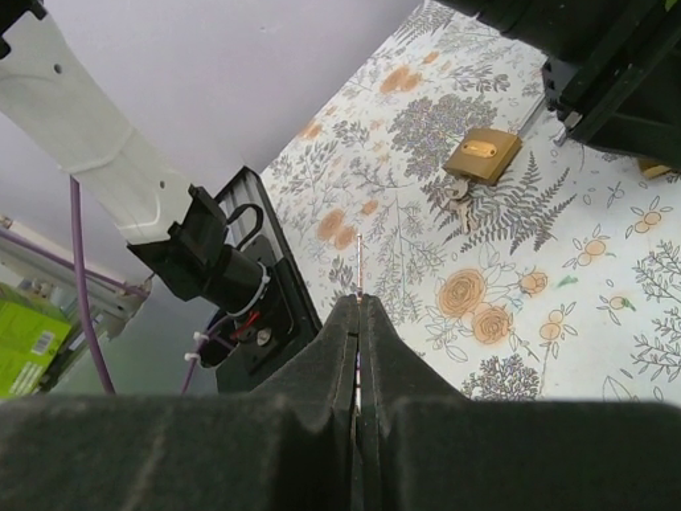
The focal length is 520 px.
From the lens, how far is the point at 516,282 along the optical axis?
1.141 ft

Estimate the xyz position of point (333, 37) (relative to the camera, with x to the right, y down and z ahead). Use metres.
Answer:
(-0.010, -0.324, 0.763)

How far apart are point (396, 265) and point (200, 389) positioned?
267 mm

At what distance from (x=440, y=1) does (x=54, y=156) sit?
31.4 cm

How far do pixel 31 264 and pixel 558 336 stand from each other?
754 millimetres

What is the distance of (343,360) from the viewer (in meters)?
0.095

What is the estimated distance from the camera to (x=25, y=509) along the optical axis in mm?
31

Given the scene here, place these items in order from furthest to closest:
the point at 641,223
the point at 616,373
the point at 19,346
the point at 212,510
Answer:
the point at 19,346 > the point at 641,223 > the point at 616,373 > the point at 212,510

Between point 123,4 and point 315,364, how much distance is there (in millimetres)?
725

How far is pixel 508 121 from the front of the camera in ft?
1.458

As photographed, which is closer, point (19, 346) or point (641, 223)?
point (641, 223)

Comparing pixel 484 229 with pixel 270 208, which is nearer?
pixel 484 229

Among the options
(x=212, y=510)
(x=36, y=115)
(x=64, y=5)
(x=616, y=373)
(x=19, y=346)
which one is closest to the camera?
(x=212, y=510)

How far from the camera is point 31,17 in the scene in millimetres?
351

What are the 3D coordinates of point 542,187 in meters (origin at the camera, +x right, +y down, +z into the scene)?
(0.150, -0.050, 0.376)

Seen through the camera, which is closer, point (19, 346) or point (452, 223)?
point (452, 223)

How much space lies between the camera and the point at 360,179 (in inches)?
22.37

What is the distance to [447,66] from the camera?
0.571 metres

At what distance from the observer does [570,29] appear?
247 millimetres

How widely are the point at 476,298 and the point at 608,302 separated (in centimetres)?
9.2

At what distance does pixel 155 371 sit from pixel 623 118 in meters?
0.599

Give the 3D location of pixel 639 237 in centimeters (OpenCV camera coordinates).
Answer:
(17.9, -1.1, 30.1)

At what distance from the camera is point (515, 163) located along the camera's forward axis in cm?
41.1
